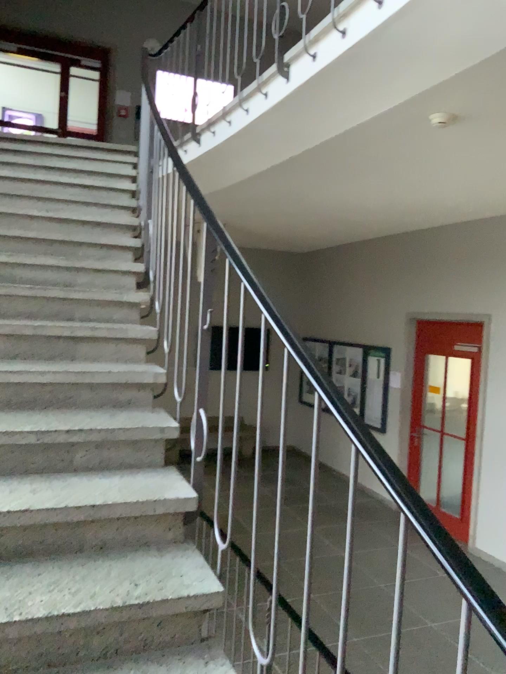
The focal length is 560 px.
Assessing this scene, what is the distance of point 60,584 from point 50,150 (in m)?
3.87

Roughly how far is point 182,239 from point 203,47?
2.77 metres

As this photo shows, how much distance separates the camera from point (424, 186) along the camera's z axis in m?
4.34

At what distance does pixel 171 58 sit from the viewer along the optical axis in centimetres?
483

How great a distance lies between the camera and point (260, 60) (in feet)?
11.4

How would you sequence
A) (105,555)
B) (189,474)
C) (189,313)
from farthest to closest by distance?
(189,313)
(189,474)
(105,555)

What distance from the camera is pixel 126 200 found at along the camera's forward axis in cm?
420

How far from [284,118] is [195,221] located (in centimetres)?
155

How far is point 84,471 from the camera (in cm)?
196

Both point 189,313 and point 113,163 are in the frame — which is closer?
point 189,313

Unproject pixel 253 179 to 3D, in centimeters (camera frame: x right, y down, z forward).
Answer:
(1, -121, 453)

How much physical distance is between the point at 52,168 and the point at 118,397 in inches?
105

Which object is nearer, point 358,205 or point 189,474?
point 189,474

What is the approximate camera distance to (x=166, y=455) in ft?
6.98

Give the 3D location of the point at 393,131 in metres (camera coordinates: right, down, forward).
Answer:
(0.81, -1.14, 3.24)

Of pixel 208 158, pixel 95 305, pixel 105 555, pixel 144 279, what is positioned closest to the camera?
pixel 105 555

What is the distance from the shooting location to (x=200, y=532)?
1.85 m

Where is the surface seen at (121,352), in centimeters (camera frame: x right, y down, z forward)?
(-58, 10, 250)

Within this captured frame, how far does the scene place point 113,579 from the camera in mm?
1554

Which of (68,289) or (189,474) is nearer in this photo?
(189,474)

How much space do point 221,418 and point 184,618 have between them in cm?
55

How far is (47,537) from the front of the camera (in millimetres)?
1671

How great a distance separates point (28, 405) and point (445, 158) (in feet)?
9.68
